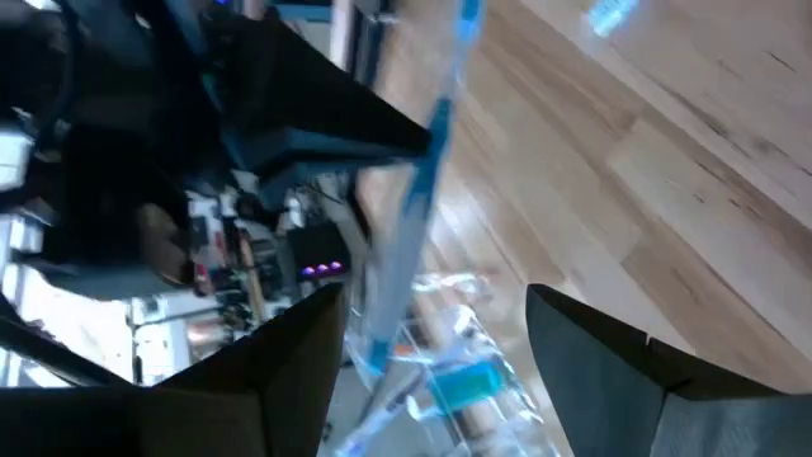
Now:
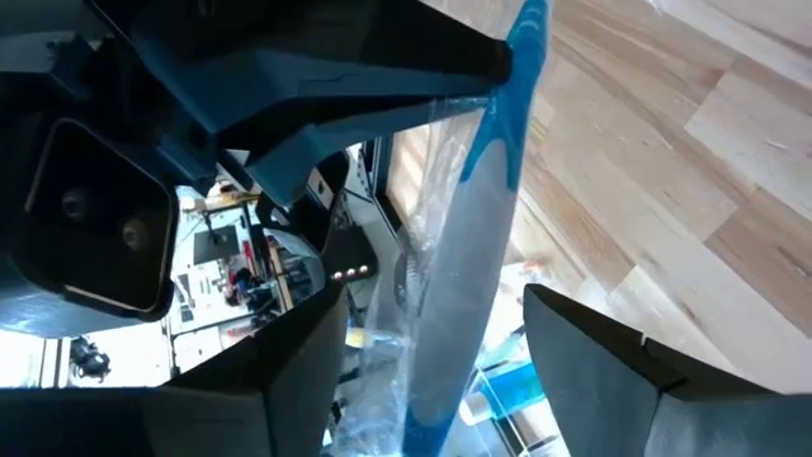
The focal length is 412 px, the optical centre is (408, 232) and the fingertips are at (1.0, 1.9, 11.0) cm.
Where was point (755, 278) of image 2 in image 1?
[655, 295]
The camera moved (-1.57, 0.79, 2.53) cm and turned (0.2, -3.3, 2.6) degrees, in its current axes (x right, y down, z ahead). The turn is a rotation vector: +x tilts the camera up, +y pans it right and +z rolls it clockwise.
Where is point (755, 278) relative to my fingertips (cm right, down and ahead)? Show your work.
In image 1: (655, 295)
Lens distortion: small
Without the rotation = (655, 295) rotated by (-0.2, 3.3, -2.6) degrees = (691, 287)
Parallax in x = 691 − 755 = -64 px
Pixels from centre = 691 − 408 = 283 px
Depth = (focal length × move right − pixels from centre × move ahead) / parallax = (412 × (-1.57) − 283 × 2.53) / (-64) = (-646.84 − 715.99) / (-64) = -1362.83 / (-64) = 21.3 cm
Right of the camera ≈ 18.2 cm
Down from the camera ≈ 2.4 cm
From the fingertips = (right, down, depth) − fingertips = (18.2, 2.4, 21.3) − (1.0, 1.9, 11.0) = (17.2, 0.5, 10.3) cm
Would the fingertips close on that exact spot? no
